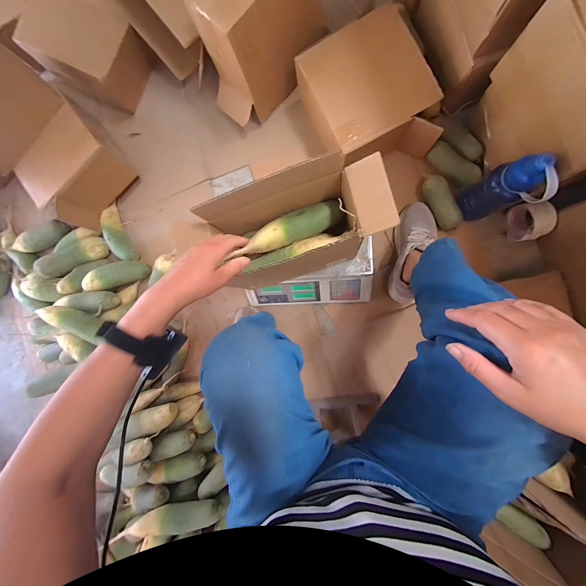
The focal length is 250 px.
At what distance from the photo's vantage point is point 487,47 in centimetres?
47.6

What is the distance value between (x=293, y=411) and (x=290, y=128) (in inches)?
29.23

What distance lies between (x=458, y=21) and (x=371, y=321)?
26.68 inches

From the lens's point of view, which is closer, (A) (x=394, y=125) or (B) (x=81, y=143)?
(A) (x=394, y=125)

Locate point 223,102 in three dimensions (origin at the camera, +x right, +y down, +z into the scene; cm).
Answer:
(-19.1, -52.7, 68.2)

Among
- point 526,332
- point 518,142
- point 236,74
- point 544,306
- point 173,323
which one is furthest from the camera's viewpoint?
point 173,323

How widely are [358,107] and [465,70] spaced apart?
9.09 inches

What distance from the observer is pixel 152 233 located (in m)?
0.765

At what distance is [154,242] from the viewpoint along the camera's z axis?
75.8 cm

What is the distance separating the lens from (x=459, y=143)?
0.624m

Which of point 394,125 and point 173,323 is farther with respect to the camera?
point 173,323

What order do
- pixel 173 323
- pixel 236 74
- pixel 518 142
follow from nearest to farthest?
pixel 518 142
pixel 236 74
pixel 173 323

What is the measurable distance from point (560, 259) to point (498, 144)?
1.008 feet

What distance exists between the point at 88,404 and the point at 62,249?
2.308 feet

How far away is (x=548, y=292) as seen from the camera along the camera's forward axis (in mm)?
561

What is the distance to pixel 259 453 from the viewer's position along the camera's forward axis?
0.284 meters

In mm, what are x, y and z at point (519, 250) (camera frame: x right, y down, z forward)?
(575, -109, 626)

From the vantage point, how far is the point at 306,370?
729 mm

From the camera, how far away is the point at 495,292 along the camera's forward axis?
0.289 m

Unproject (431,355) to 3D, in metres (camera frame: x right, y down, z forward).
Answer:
(0.178, 0.081, 0.317)

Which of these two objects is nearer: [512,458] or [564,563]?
[512,458]

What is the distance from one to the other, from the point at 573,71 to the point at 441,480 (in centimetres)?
62.3

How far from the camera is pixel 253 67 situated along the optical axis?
56.1 cm
